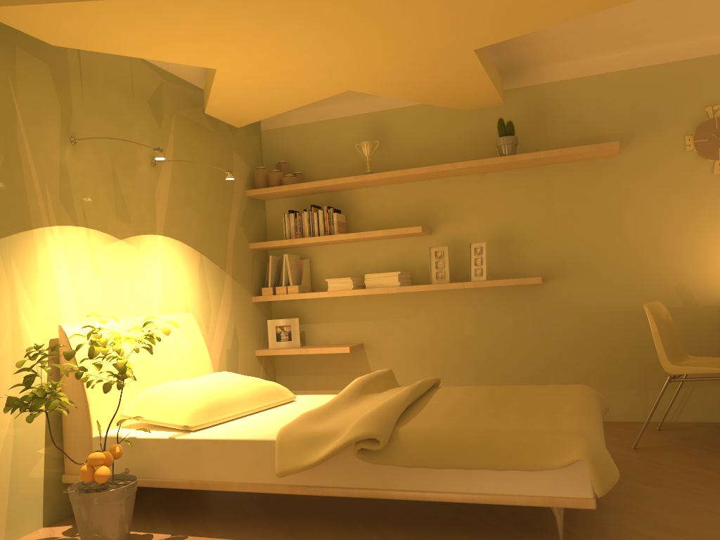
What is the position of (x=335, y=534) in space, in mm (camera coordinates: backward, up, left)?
(-2464, -1044, 96)

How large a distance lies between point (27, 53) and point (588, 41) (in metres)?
3.12

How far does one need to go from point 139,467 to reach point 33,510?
0.51 m

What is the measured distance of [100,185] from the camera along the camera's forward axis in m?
3.26

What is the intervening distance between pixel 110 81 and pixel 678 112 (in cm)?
344

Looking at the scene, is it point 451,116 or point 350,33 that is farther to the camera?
point 451,116

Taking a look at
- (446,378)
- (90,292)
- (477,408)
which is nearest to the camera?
(477,408)

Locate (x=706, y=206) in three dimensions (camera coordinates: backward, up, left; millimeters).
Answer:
(-3927, 401, -2185)

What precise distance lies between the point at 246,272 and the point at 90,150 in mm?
1634

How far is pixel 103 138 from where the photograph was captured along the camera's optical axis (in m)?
3.30

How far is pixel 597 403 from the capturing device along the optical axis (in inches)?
110

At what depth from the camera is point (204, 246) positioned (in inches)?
162

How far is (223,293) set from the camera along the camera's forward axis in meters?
4.29

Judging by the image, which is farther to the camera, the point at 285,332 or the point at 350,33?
the point at 285,332

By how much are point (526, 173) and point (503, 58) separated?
0.79 metres

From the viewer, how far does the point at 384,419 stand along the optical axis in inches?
91.5

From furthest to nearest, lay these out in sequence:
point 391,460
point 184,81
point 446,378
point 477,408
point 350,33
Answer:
point 446,378 > point 184,81 > point 350,33 > point 477,408 > point 391,460

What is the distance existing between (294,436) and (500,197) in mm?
2567

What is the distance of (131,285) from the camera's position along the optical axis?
342cm

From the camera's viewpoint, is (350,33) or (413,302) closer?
(350,33)

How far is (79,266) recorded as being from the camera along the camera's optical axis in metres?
3.08

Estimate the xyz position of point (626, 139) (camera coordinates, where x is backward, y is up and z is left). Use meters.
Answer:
(-4.09, 0.86, -1.75)

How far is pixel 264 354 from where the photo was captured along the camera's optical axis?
462cm
